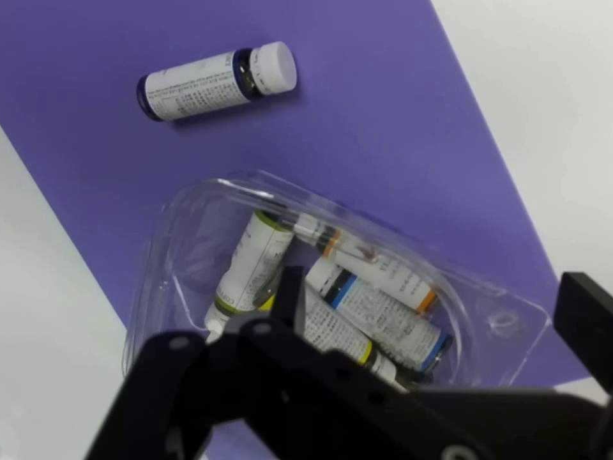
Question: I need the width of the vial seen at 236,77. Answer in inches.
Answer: 0.9in

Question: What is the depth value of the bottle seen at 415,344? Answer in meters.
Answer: 0.234m

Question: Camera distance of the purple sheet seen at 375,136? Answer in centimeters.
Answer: 23.2cm

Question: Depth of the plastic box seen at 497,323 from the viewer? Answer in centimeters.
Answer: 17.6cm

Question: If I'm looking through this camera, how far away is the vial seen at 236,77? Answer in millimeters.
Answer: 218mm

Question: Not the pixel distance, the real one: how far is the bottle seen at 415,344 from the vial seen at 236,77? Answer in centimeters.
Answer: 15.4cm

